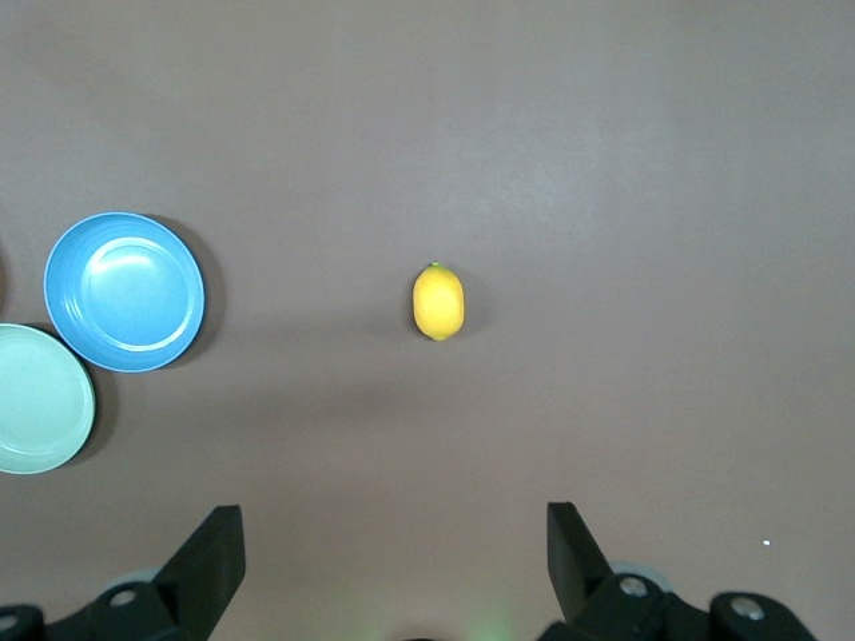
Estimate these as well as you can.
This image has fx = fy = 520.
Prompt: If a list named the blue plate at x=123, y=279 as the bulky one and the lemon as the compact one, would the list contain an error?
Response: No

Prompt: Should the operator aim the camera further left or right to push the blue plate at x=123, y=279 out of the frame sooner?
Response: Right

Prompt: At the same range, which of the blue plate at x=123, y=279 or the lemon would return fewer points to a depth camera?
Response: The lemon

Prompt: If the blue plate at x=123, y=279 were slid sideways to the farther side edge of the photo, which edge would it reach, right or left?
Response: Right

